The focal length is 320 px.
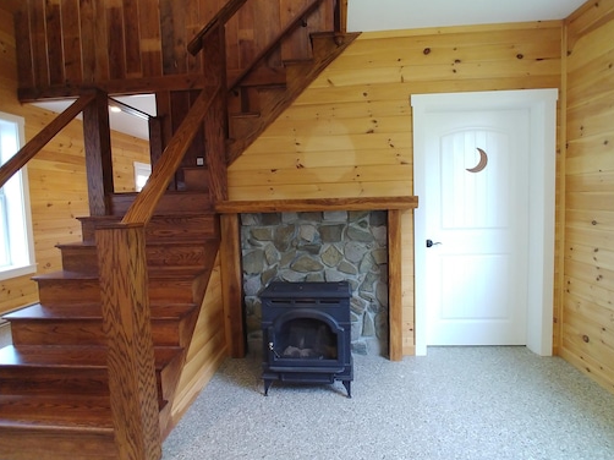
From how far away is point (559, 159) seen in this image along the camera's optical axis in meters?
2.25

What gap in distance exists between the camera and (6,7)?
10.9 ft

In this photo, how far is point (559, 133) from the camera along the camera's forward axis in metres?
2.24

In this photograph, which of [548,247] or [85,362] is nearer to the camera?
[85,362]

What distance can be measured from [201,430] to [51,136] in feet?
7.29

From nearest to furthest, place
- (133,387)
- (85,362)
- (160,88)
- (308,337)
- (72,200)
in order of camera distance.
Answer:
(133,387) < (85,362) < (308,337) < (160,88) < (72,200)

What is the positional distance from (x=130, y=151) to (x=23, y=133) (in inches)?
88.6

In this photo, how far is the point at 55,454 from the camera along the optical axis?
162 centimetres

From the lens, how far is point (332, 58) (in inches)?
93.3

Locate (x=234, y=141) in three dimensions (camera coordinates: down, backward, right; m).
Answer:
(-0.71, -2.53, -0.58)

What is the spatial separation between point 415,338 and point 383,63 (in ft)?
7.05

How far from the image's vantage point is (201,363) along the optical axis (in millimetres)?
2199

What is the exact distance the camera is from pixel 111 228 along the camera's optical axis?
4.61 feet

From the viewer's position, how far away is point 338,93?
2.40 meters

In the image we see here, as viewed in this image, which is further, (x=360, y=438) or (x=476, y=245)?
(x=476, y=245)

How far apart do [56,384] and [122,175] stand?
4435 mm

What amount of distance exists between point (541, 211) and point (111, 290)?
2.79 meters

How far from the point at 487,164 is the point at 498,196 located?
27cm

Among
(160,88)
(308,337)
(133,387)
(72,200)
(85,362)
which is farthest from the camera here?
(72,200)

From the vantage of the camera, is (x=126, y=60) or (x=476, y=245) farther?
(x=126, y=60)

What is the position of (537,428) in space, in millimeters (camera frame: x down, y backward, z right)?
(1076, -1696, 1253)

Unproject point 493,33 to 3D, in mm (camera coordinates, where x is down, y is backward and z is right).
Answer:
(-1432, -2243, 1364)

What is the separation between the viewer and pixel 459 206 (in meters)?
2.53
